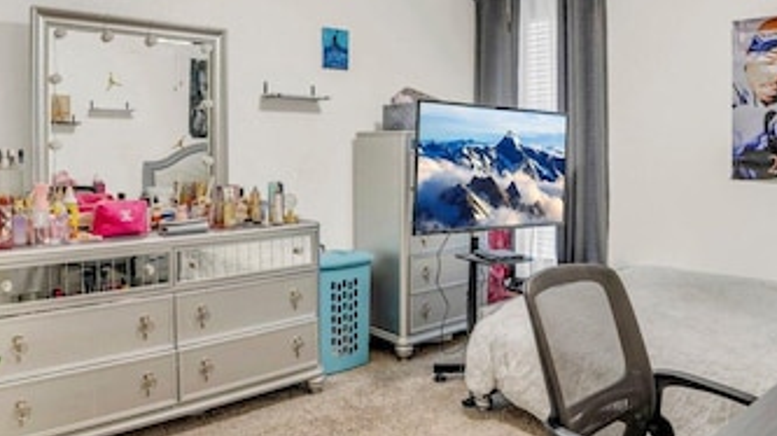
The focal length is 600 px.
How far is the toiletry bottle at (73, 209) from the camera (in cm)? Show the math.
Edge pixels: (70, 184), (76, 239)
True size ≈ 25.2 cm
Apparent size = √((76 − 70)² + (239 − 184)²) = 55 px
Distance = focal length × true size ÷ apparent size = 600 × 25.2 ÷ 55 = 274.9 cm
